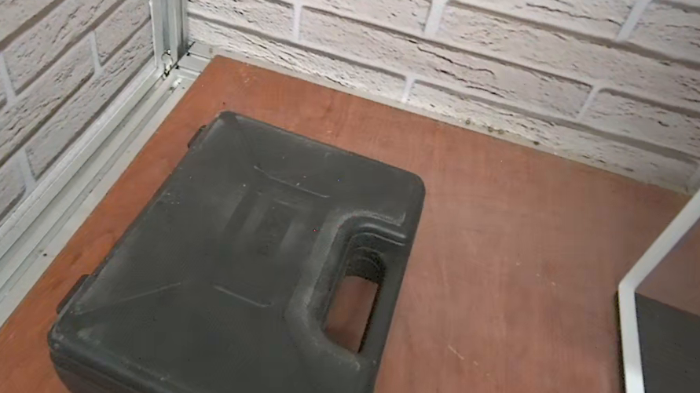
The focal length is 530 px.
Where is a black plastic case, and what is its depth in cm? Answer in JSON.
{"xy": [189, 340], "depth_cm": 30.6}
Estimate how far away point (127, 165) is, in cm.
48.8
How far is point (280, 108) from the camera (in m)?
0.56
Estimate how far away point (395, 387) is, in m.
0.37
